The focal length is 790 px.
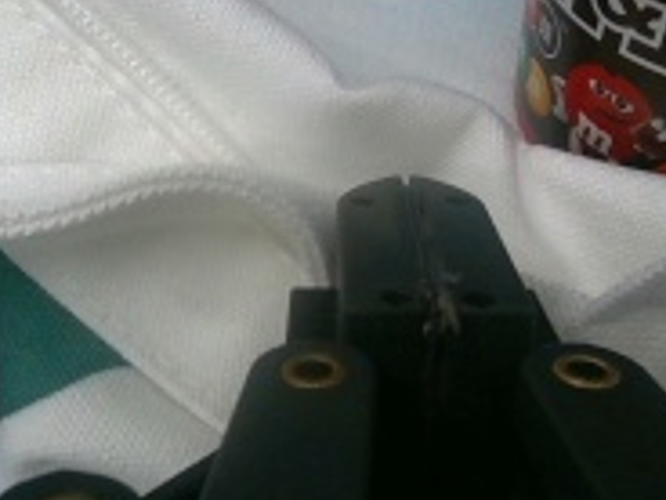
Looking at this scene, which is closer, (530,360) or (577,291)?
(530,360)

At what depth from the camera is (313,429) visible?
0.213 ft

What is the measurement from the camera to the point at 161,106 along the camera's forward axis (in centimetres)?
8.8

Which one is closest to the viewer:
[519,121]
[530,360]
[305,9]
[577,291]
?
[530,360]

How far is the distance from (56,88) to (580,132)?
0.256 ft

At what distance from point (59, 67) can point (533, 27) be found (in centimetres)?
7.4

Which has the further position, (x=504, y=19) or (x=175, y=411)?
(x=504, y=19)

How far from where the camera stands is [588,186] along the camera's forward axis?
0.099m

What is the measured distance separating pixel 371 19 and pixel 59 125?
0.092 meters

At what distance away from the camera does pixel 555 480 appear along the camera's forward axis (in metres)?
0.064

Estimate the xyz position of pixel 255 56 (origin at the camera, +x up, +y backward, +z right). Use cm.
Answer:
(2.2, -8.9, -0.9)

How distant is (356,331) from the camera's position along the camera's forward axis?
0.076 metres

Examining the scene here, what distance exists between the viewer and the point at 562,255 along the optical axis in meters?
0.096

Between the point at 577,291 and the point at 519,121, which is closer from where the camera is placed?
the point at 577,291

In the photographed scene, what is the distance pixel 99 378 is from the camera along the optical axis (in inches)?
4.07

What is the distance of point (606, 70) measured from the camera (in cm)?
11.1

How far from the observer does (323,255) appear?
89mm

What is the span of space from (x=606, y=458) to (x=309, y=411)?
0.024 m

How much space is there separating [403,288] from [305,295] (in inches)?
0.52

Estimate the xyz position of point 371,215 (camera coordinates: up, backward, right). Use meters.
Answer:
(0.004, -0.089, 0.004)

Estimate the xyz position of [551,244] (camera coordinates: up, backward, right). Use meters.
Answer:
(0.001, -0.097, 0.027)

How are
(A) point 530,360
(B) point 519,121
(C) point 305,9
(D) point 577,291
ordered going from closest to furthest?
(A) point 530,360
(D) point 577,291
(B) point 519,121
(C) point 305,9

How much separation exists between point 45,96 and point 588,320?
0.074m
